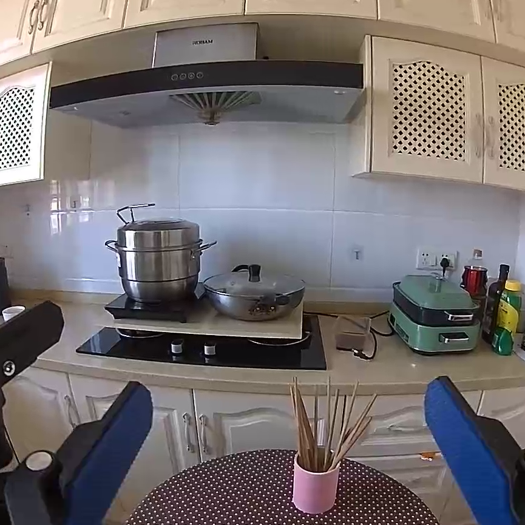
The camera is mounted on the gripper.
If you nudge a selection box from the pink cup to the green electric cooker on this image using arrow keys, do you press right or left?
right

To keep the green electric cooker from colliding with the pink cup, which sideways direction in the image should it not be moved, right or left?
left

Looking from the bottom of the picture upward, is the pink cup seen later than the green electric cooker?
no

